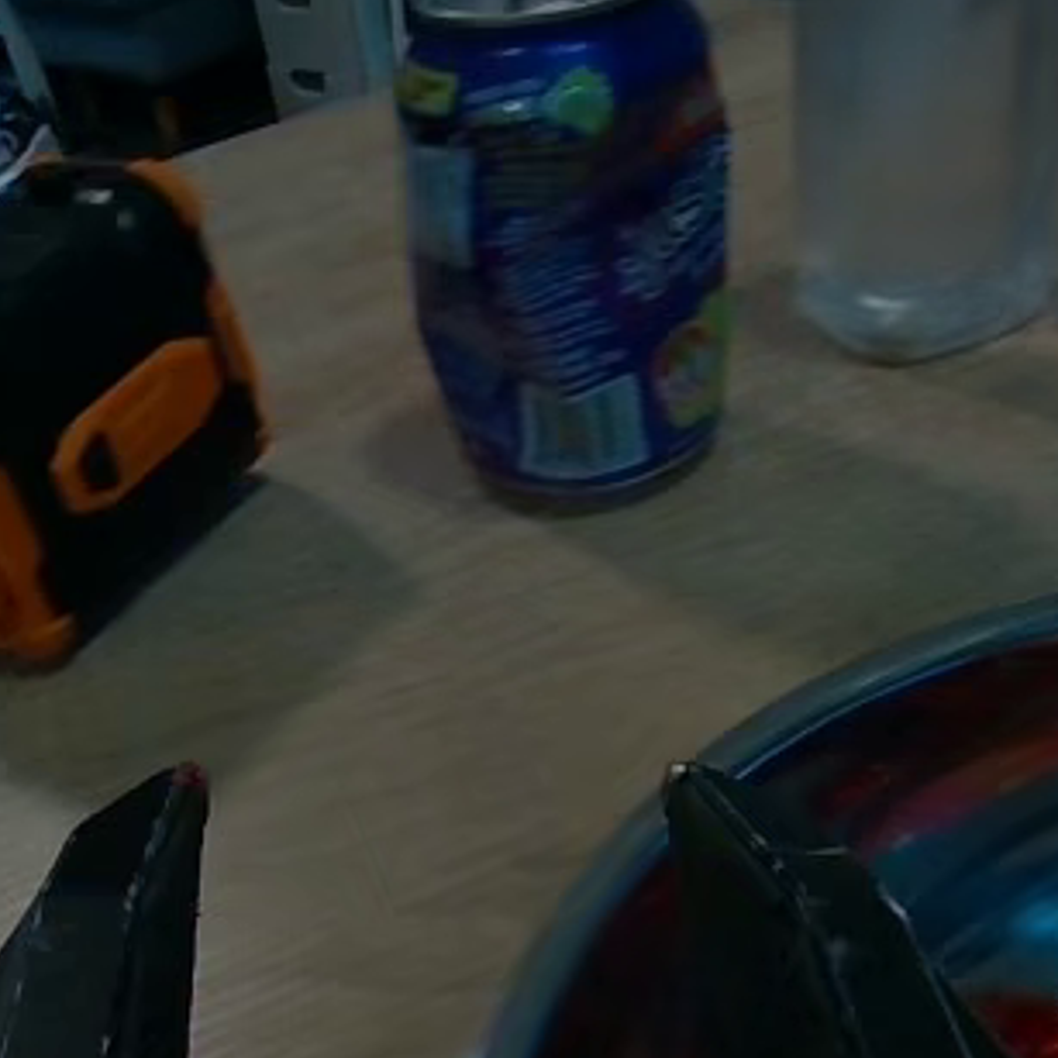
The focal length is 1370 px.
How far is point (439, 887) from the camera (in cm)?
21.0
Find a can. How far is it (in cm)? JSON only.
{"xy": [563, 115], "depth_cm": 23.5}
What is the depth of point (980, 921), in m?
0.171
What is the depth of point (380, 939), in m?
0.204
